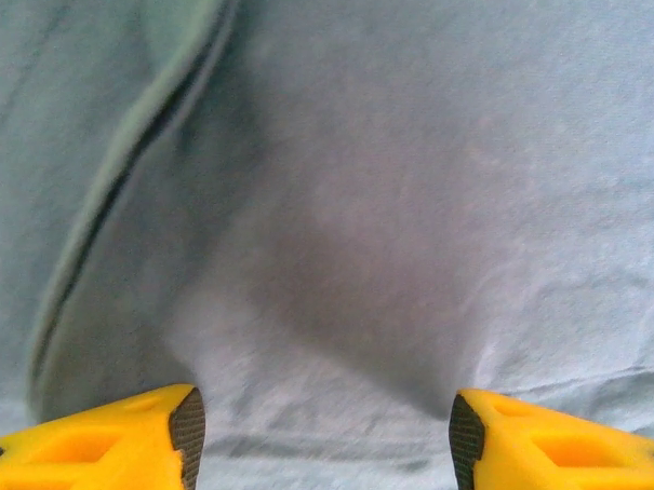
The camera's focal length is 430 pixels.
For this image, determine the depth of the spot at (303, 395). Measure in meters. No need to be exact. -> 0.11 m from the camera.
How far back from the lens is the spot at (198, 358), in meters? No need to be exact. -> Close to 0.10 m.
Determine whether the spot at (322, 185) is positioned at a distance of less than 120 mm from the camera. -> yes
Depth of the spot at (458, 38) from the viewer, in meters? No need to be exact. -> Close to 0.09 m.
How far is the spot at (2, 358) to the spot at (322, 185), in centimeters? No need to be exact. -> approx 8 cm
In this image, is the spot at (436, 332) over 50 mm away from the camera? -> yes
